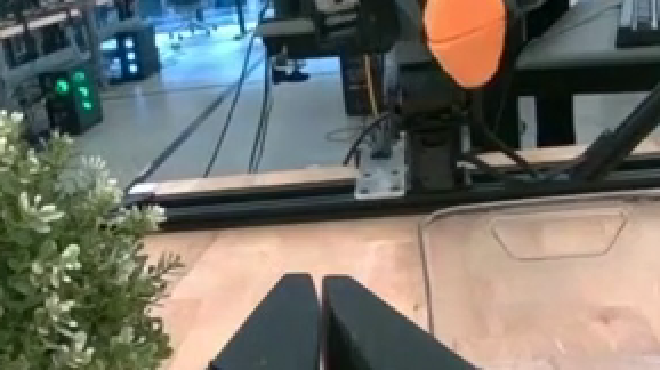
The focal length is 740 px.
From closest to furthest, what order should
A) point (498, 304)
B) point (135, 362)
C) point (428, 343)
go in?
point (428, 343) → point (135, 362) → point (498, 304)

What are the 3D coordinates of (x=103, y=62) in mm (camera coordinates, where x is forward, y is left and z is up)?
(5150, 1624, 874)

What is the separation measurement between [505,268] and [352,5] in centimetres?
25.2

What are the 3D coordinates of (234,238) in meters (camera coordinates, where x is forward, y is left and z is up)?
(0.739, 0.098, -0.054)

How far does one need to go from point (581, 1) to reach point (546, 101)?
50.7cm

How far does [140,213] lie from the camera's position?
13.87 inches

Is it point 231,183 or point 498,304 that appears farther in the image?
point 231,183

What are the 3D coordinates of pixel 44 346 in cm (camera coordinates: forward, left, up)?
(29.4, 11.8, -6.7)

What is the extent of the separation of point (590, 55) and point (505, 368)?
2.233 ft

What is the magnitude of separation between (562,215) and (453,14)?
33.9 cm

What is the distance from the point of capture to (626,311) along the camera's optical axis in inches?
21.07

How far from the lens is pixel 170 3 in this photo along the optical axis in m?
5.11

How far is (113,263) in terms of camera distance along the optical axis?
332 mm

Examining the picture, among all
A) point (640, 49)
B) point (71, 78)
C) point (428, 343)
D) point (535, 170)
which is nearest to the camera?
point (428, 343)

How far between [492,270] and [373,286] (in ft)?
0.32

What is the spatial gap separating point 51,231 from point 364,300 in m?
0.24

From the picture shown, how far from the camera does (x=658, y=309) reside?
531 mm

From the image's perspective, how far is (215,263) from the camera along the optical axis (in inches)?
27.12

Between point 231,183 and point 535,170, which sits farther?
point 231,183

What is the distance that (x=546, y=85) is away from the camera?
1.08m

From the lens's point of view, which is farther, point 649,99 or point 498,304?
point 649,99

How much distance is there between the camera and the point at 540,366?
1.583ft

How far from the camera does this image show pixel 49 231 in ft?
0.99
